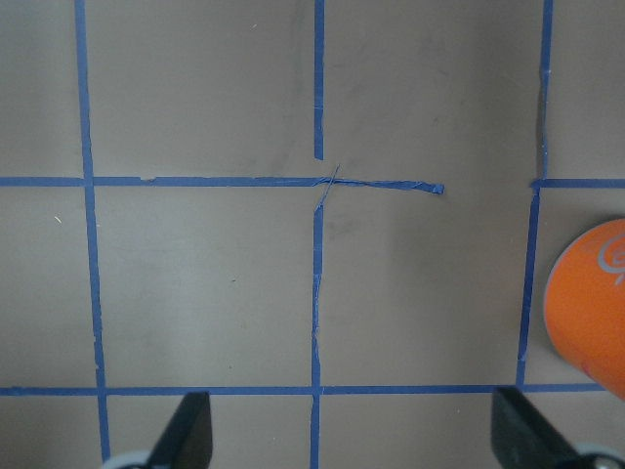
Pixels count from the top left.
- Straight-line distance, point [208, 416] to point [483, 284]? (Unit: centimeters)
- 43.4 cm.
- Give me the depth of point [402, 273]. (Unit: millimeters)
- 510 mm.
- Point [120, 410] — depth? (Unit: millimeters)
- 526 mm.
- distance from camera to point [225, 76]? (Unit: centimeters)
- 47.1 cm.
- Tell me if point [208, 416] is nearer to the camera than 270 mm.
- Yes.
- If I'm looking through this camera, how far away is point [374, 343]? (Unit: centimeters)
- 52.2 cm.
